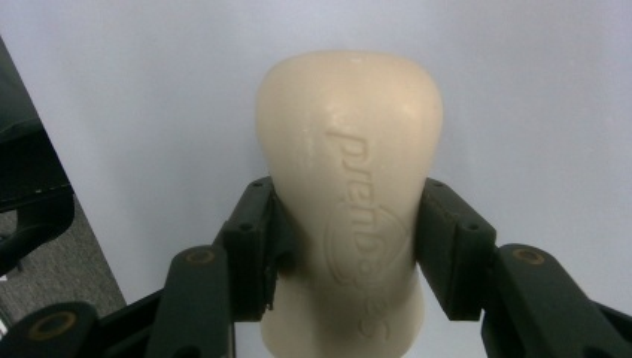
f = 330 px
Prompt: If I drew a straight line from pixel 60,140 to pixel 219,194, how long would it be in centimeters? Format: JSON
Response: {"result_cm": 6.9}

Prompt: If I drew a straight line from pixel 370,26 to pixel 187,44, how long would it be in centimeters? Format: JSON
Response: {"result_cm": 7.1}

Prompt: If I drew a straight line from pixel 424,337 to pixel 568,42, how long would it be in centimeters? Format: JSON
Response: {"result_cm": 15.0}

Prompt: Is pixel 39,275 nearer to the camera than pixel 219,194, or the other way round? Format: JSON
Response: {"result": "pixel 219,194"}

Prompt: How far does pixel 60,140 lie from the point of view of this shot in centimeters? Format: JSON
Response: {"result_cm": 13.4}

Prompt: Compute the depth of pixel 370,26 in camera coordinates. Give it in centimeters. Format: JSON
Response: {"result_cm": 12.5}

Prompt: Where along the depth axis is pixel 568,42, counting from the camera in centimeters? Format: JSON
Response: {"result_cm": 13.0}

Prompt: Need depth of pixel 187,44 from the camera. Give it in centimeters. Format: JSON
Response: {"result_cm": 12.5}

